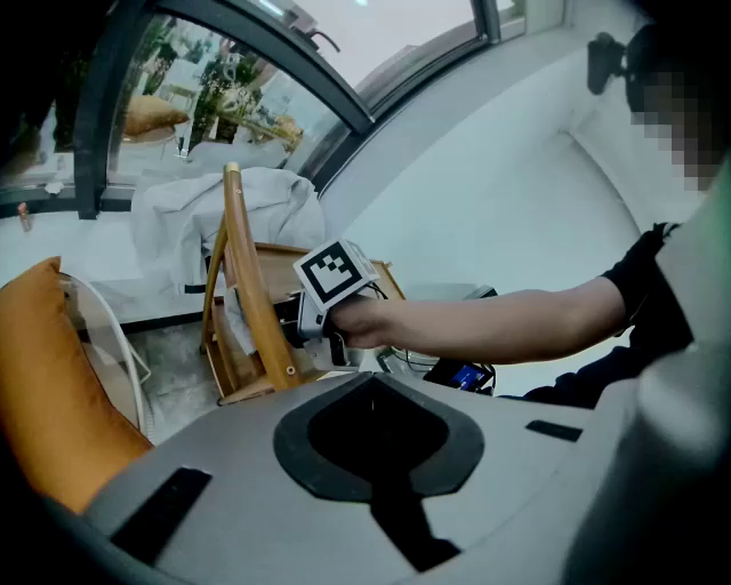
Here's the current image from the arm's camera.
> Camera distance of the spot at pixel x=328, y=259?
18.1 cm.
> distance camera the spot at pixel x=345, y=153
65.1 cm.
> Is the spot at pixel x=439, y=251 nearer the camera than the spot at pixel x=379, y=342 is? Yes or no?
No.
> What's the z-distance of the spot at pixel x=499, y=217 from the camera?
116.9 cm.
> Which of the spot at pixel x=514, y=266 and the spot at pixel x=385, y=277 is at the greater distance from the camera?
The spot at pixel x=514, y=266.
